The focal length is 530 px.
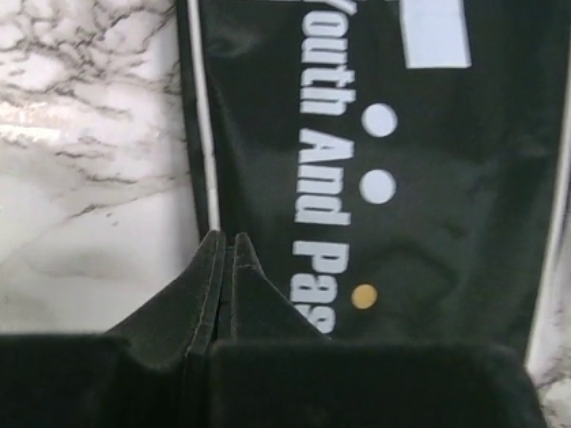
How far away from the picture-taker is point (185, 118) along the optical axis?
197 mm

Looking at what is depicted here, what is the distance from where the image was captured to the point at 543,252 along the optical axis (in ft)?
0.686

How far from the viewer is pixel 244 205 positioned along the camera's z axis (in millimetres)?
184

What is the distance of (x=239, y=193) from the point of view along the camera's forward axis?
184mm

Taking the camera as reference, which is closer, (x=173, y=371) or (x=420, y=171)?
(x=173, y=371)

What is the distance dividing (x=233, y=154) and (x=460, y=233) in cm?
9.0

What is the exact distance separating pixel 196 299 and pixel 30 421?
66 millimetres

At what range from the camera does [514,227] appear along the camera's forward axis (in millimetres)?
210

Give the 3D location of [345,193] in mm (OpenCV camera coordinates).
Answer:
(21, -7, 191)

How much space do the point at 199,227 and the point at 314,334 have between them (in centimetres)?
11.6

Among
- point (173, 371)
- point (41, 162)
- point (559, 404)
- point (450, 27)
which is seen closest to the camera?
point (173, 371)

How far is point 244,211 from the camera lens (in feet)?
0.605

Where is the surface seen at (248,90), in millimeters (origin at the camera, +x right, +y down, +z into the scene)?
(-13, -44, 185)

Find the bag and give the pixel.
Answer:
(438, 146)

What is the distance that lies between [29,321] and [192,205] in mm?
70

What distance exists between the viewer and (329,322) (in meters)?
0.191

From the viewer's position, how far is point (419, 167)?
199 mm

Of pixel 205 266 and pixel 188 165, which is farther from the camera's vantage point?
pixel 188 165
